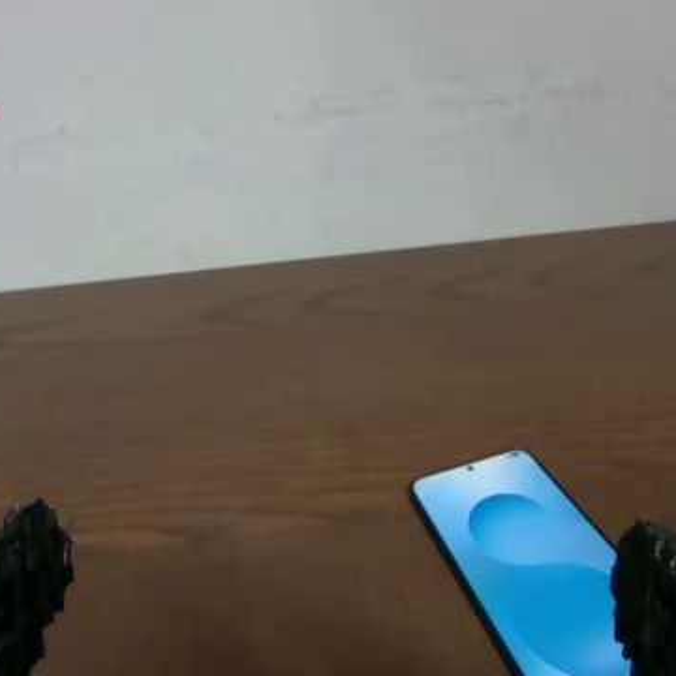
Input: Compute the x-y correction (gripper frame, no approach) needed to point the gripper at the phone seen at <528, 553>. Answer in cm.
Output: 9.1 cm to the right; 14.7 cm down
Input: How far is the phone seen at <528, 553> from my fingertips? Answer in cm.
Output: 22.5 cm
